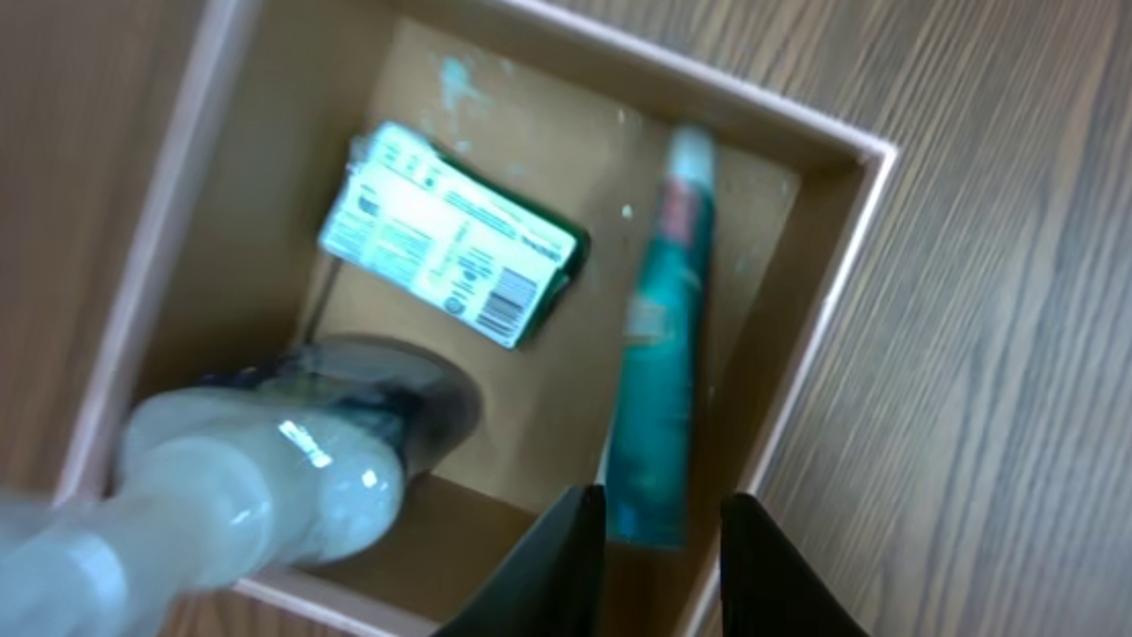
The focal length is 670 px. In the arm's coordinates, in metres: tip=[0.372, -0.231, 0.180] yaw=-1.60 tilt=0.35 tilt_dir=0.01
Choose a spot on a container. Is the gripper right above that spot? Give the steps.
Container: at (357, 35)
Spot straight below the gripper: (659, 333)
Error right in the picture ≈ -0.112 m
Error up in the picture ≈ 0.107 m
Picture right, in the arm's axes = (cos(yaw), sin(yaw)) = (cos(-1.60), sin(-1.60)) = (-0.029, -1.000)
Picture up, in the arm's axes = (-sin(yaw), cos(yaw)) = (1.000, -0.029)
Move = error right · picture right + error up · picture up = -0.112 · (-0.029, -1.000) + 0.107 · (1.000, -0.029) = (0.110, 0.109) m
Target = tip + move = (0.372, -0.231) + (0.110, 0.109) = (0.482, -0.122) m
Length of the move = √(0.110² + 0.109²) = 0.155 m
Lined up (within 0.02 m)? 0.155 ≥ 0.02, so no
